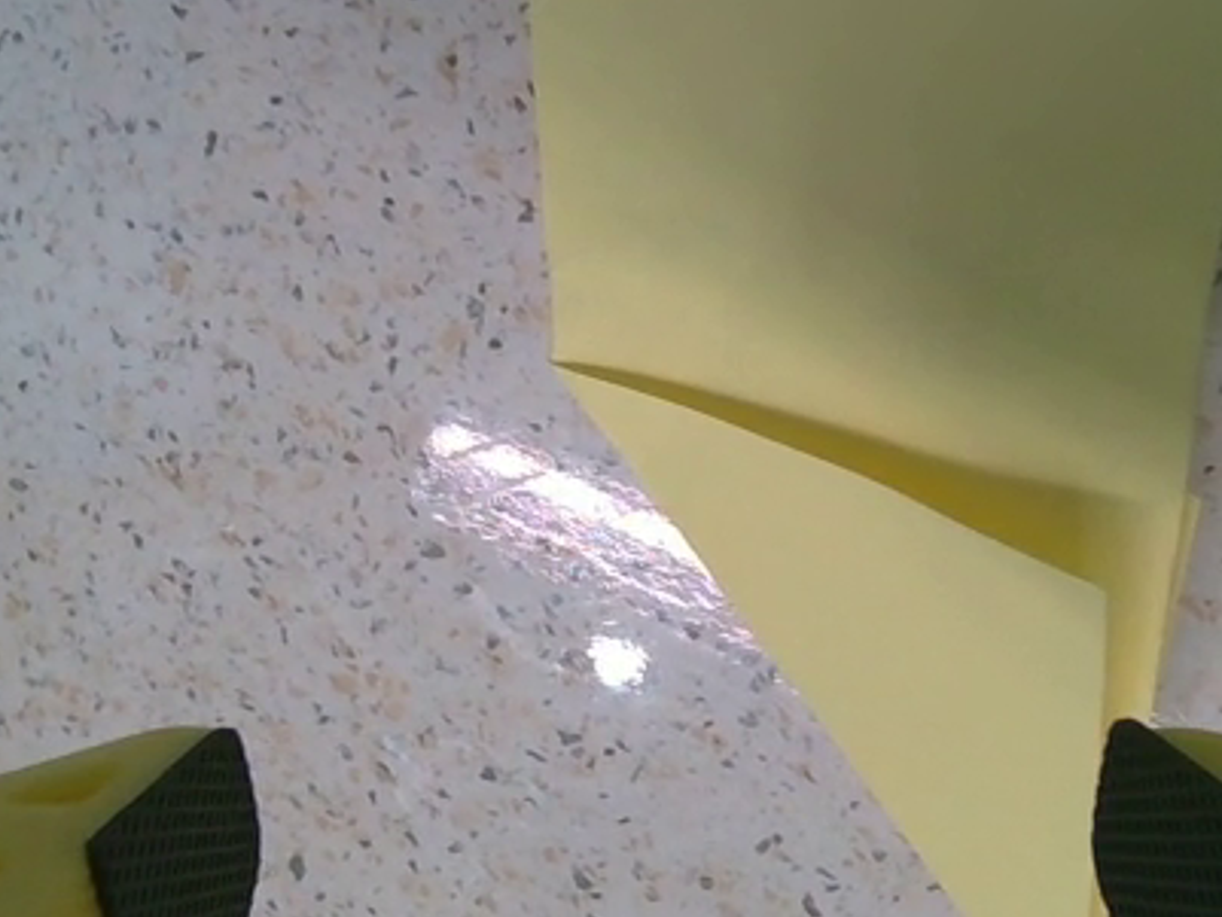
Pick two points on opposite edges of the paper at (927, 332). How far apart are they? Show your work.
Real size ≈ 9.1 cm
Edge pixels: (553, 332), (1202, 332)
Size in pixels = 1202 − 553 = 649 px
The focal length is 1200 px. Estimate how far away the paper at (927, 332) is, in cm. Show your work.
Depth = focal length × real size ÷ size in pixels = 1200 × 9.1 ÷ 649 = 16.8 cm
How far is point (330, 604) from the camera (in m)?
0.21
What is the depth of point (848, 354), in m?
0.17
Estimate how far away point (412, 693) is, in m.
0.20
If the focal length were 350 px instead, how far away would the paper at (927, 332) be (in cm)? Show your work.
Depth = focal length × real size ÷ size in pixels = 350 × 9.1 ÷ 649 = 4.9 cm
